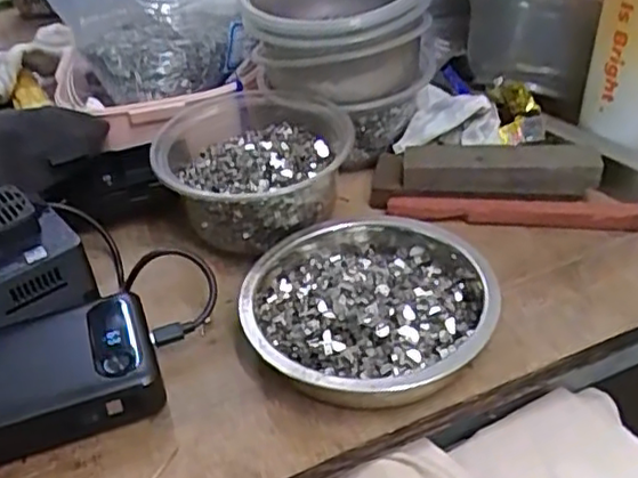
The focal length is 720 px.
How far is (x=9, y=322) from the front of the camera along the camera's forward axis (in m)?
0.372

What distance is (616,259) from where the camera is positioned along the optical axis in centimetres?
40.4

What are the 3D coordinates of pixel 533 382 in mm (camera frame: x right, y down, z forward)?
(102, 69, 350)

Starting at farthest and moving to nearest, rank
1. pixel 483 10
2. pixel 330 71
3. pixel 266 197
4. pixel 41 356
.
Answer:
pixel 483 10
pixel 330 71
pixel 266 197
pixel 41 356

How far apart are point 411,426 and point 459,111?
0.701ft

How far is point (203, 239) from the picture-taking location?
1.412 ft

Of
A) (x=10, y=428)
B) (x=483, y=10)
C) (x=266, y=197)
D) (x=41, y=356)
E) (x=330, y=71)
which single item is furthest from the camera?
(x=483, y=10)

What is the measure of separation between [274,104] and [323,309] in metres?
0.173

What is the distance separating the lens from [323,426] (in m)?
0.328

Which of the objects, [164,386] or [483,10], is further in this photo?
[483,10]

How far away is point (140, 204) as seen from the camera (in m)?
0.458

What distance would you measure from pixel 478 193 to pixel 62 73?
338 mm

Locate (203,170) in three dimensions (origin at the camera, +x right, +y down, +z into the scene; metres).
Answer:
(-0.067, -0.040, 0.413)

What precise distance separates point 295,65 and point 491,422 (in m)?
0.234

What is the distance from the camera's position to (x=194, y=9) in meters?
0.517

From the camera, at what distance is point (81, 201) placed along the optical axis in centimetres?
46.5

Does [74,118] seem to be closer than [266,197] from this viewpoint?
No

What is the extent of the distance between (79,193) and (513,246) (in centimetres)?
27.4

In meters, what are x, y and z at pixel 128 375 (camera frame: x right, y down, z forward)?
(-0.088, 0.064, 0.326)

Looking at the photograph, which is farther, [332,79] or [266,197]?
[332,79]

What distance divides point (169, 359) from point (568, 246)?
22.9 centimetres

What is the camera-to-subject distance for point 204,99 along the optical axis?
1.538 feet

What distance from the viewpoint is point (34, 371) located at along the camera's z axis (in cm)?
33.8
